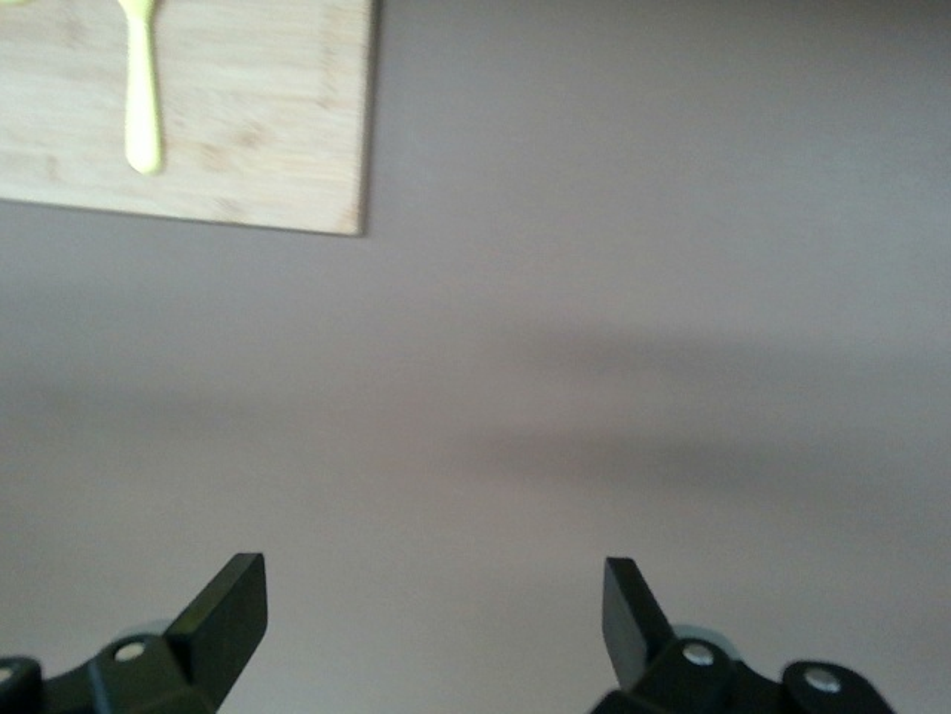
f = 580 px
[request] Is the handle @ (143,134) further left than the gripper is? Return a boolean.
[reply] true
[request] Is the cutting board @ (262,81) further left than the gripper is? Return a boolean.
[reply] true
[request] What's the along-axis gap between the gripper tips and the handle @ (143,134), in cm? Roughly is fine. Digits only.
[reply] 29
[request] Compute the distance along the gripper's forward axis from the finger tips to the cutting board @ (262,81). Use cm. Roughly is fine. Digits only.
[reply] 28
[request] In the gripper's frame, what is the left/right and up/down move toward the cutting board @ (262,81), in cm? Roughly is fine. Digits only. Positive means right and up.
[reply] (-15, 23)
